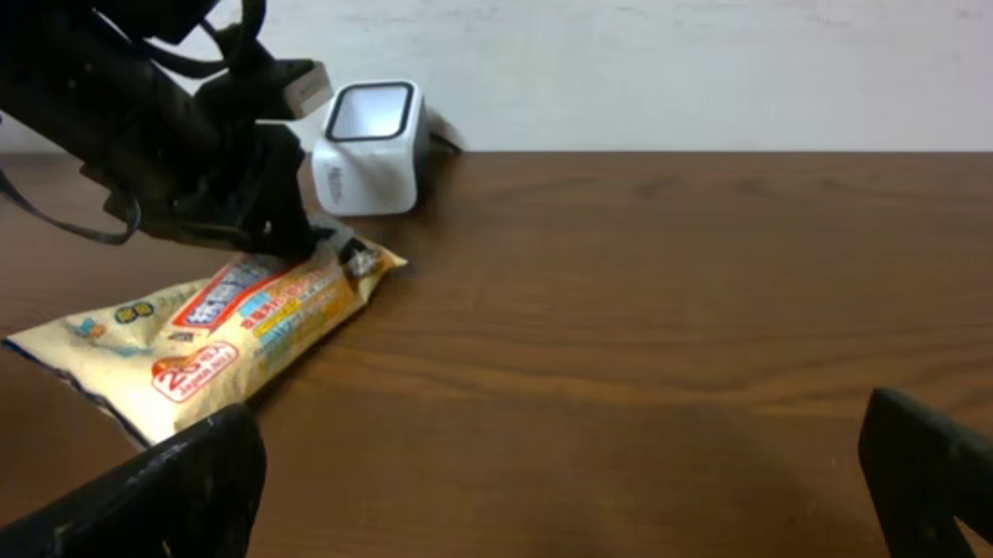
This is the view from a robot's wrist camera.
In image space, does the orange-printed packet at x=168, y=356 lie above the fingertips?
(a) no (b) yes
b
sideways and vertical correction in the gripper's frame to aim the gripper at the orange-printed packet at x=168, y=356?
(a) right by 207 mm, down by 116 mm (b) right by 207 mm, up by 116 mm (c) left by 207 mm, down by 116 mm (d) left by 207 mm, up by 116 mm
c
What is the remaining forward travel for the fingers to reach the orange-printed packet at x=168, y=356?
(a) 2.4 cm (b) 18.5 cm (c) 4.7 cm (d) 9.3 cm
b
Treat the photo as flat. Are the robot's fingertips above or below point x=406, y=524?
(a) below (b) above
b
